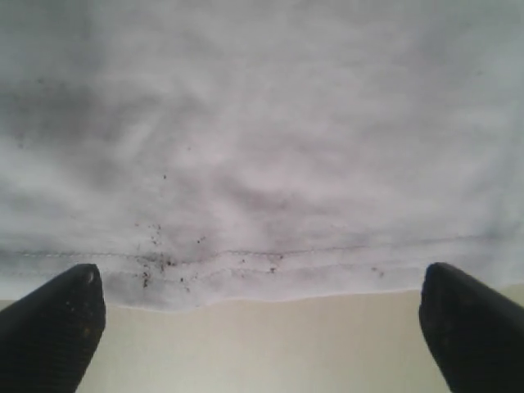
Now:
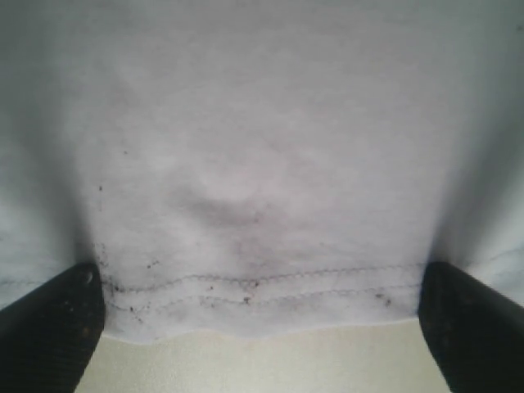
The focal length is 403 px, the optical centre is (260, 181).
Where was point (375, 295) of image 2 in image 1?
[371, 269]
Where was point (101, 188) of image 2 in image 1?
[165, 177]
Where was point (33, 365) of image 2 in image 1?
on the gripper
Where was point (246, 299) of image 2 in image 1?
[272, 269]
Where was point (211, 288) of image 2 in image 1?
[243, 261]
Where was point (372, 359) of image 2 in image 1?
[366, 321]
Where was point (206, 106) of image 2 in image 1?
[253, 115]
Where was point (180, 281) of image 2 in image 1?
[219, 255]
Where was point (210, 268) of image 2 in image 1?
[243, 244]
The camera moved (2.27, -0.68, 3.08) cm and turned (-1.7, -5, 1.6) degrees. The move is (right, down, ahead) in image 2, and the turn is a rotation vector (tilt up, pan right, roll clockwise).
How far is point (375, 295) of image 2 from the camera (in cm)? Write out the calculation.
In image 1: (371, 269)
Lens distortion: small
Without the rotation = (371, 269) rotated by (1.7, 5, -1.6) degrees = (411, 255)
Shift in y = 255 − 295 = -40 px
Pixels from centre = 255 − 181 = 74 px
Depth = (focal length × move down − pixels from centre × move ahead) / shift = (403 × (-0.68) − 74 × 3.08) / (-40) = (-274.04 − 227.92) / (-40) = -501.96 / (-40) = 12.5 cm
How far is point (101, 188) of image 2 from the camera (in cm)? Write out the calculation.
In image 1: (165, 177)
Lens distortion: small
Without the rotation = (165, 177) rotated by (1.7, 5, -1.6) degrees = (201, 167)
Shift in x = 201 − 101 = 100 px
Pixels from centre = 201 − 260 = -59 px
Depth = (focal length × move right − pixels from centre × move ahead) / shift = (403 × 2.27 − (-59) × 3.08) / 100 = (914.81 − (-181.72)) / 100 = 1096.53 / 100 = 11.0 cm
